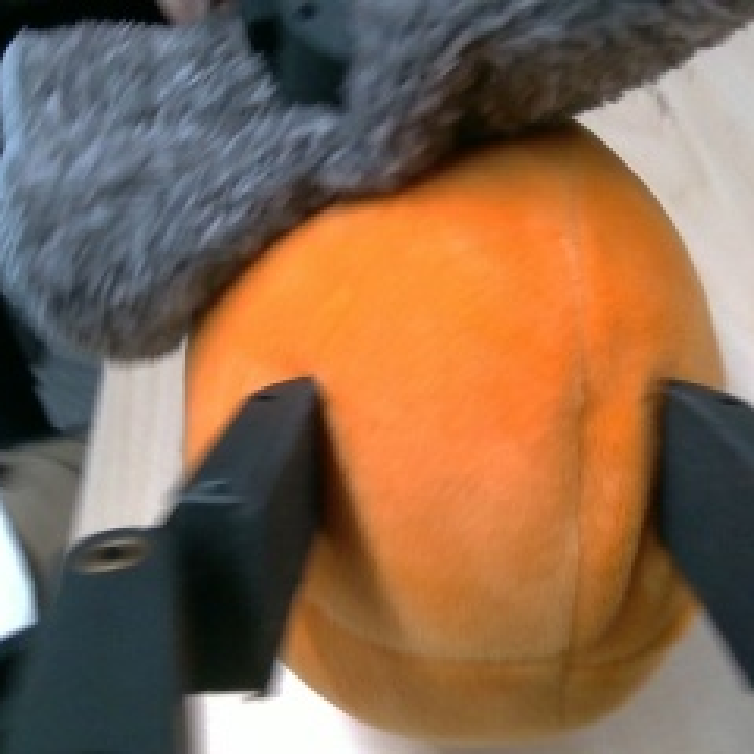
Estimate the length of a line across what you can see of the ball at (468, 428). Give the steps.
True size ≈ 8.4 cm
Endpoints: (356, 203), (609, 709)
Size in the image = √((609 − 356)² + (709 − 203)²) = 566 px
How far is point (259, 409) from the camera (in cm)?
8.5
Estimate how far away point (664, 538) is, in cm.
9.1
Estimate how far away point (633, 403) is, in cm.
8.9
